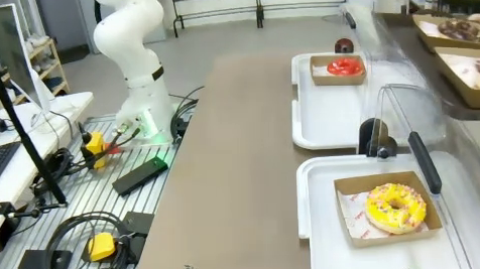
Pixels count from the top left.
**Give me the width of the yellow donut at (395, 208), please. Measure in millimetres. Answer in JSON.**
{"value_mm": 93}

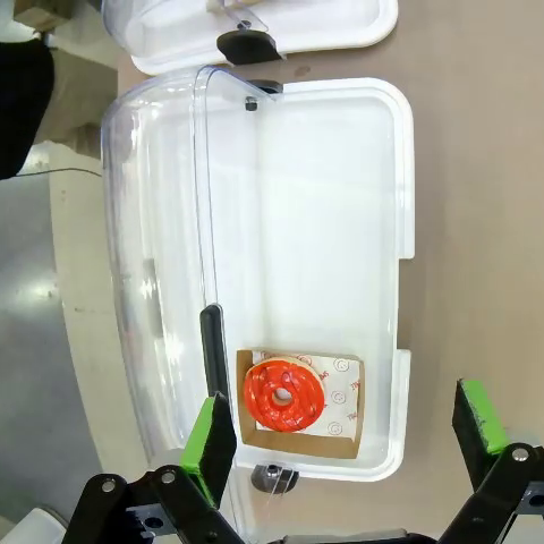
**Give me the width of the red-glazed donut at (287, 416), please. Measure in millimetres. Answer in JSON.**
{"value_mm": 91}

